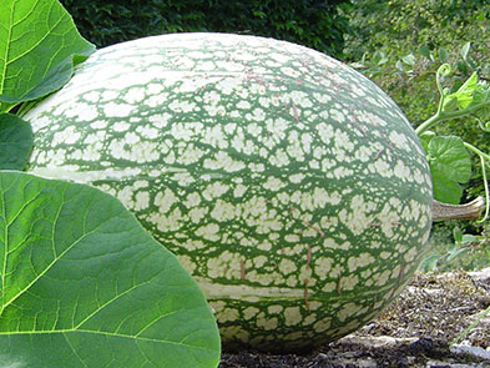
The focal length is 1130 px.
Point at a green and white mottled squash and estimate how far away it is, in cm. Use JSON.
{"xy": [249, 176], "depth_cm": 70.4}
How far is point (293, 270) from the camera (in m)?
0.72
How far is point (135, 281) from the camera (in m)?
0.57
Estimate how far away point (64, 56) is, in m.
0.76
